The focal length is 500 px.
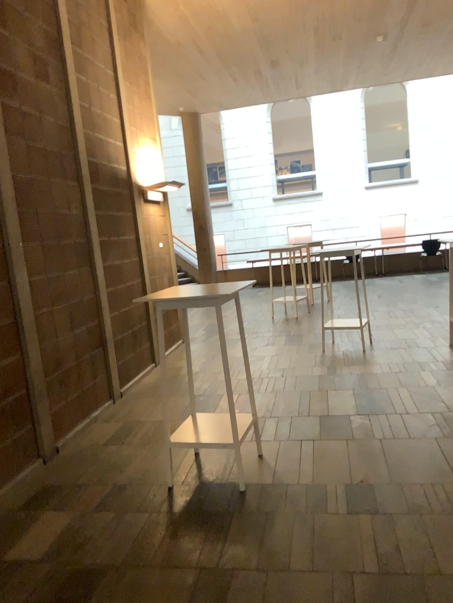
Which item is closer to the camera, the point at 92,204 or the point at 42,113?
the point at 42,113

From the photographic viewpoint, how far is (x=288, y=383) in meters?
4.77

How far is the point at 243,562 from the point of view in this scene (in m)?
2.28

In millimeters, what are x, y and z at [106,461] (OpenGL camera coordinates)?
(-848, -1135, -3488)

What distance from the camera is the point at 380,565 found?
2.18m

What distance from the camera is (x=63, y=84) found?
4.41 m

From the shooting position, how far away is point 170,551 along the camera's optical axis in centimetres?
242

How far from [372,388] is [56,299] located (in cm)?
278

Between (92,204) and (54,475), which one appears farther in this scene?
(92,204)

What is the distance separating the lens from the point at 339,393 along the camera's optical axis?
4.37m

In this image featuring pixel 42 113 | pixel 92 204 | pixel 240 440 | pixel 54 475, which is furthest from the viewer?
pixel 92 204

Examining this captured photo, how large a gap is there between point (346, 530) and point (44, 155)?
11.1ft

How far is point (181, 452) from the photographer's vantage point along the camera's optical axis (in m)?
3.16

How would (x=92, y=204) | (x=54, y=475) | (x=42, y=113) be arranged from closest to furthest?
(x=54, y=475) < (x=42, y=113) < (x=92, y=204)

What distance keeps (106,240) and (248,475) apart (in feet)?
9.42

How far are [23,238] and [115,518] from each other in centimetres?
198

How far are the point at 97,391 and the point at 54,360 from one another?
0.78 metres

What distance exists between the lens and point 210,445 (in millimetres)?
3012

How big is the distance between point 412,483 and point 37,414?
98.6 inches

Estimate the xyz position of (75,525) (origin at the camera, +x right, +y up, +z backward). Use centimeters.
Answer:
(-83, -124, -274)

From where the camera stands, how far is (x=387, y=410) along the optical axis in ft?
12.8

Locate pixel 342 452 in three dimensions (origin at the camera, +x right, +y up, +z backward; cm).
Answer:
(75, -100, -327)
